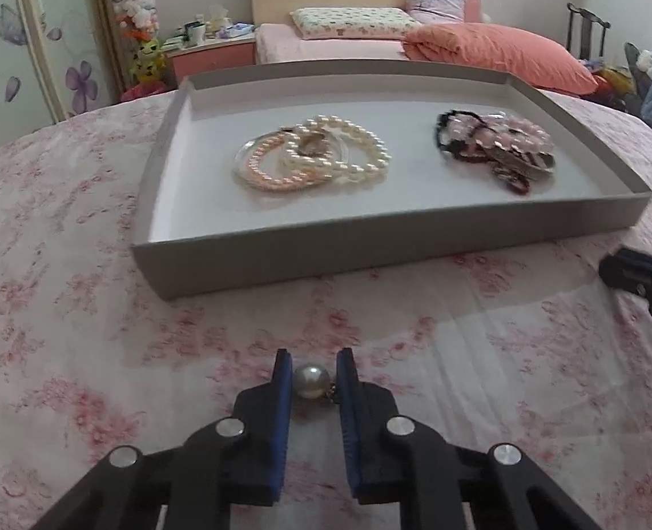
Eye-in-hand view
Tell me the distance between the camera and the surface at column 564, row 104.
Approx. 35.1 cm.
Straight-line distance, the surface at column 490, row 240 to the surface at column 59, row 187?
Approx. 29.4 cm.
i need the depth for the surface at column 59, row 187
Approx. 20.8 cm.
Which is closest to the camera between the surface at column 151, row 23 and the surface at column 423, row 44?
The surface at column 423, row 44.
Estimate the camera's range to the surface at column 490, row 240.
Approx. 15.9 cm.
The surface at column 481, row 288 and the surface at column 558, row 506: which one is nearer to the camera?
The surface at column 558, row 506.
